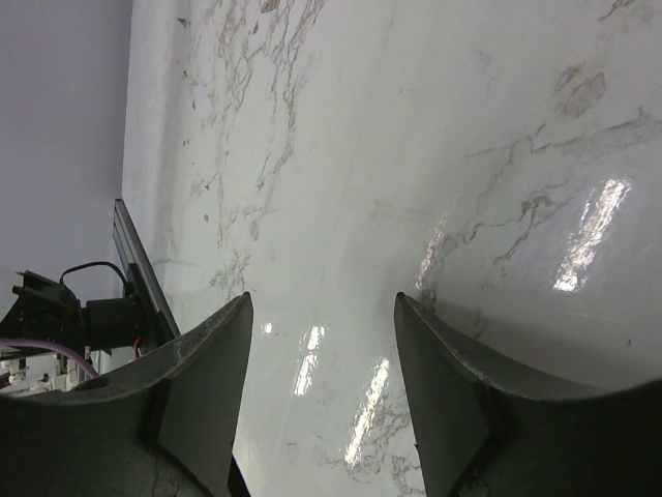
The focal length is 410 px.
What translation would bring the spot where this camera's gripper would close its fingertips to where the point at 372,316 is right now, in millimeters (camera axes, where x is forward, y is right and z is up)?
(19, 20, -7)

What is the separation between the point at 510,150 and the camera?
4.62 inches

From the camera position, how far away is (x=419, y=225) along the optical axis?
146 mm

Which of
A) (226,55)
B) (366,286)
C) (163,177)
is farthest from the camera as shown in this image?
(163,177)

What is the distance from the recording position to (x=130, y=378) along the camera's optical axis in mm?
77

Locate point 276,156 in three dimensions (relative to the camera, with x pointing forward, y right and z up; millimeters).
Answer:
(233, -30, 53)

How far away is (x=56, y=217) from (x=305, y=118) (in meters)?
0.67

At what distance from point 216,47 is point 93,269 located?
61.9 cm

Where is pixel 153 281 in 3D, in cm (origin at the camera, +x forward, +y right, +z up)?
(50.7, -22.1, -4.0)

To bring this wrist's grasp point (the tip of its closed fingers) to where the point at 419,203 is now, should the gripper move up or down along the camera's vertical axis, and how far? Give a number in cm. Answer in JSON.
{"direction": "up", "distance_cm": 3.7}

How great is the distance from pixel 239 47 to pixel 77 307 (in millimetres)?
375

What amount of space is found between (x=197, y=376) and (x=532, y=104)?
112 millimetres

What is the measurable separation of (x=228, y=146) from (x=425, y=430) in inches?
9.57

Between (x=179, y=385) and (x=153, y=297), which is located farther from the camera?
(x=153, y=297)

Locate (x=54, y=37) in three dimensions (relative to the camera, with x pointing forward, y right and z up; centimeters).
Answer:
(58.8, -40.4, 31.1)

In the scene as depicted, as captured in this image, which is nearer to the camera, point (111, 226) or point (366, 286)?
point (366, 286)

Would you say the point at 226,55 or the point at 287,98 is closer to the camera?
the point at 287,98

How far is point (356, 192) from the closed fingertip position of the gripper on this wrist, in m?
0.06

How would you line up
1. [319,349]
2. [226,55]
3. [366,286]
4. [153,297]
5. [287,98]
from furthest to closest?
1. [153,297]
2. [226,55]
3. [287,98]
4. [319,349]
5. [366,286]

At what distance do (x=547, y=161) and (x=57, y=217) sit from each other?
79.5 cm

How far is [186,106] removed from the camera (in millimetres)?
374

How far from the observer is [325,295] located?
0.644 ft

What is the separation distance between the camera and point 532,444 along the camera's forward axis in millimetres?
54

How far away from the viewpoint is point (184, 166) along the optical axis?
0.38 m

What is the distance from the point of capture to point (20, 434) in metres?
0.04

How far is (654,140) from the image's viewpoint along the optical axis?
90mm

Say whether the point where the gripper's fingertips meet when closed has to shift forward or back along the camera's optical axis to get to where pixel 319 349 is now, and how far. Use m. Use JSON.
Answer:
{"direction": "forward", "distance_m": 0.053}
